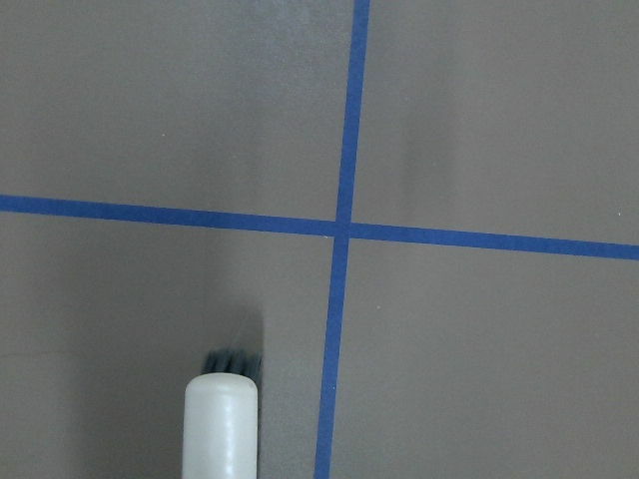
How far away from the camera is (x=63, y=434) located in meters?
0.286

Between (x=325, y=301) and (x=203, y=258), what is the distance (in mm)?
82

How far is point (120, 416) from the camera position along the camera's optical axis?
0.945 feet

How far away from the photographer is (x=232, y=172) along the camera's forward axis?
0.289 m

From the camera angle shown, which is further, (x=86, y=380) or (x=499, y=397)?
(x=499, y=397)

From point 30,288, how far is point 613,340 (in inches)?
14.91

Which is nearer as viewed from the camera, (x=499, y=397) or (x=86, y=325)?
(x=86, y=325)

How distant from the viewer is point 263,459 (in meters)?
0.295

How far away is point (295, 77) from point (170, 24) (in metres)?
0.082

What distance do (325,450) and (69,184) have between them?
0.232 meters

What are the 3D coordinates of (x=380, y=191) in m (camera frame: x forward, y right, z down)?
(0.296, 0.039, -0.030)

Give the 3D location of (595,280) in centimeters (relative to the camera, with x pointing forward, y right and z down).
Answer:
(30.9, 18.4, 2.9)

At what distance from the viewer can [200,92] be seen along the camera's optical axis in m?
0.286

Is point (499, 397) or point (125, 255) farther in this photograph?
point (499, 397)

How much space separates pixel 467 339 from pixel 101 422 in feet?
0.784

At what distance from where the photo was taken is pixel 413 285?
300 mm

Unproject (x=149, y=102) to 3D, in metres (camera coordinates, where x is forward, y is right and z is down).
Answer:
(0.284, -0.105, -0.084)

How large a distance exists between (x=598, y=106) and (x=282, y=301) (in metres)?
0.245

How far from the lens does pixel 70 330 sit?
0.285 meters

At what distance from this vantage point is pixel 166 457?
0.954 feet

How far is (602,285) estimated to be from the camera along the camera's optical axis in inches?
12.18
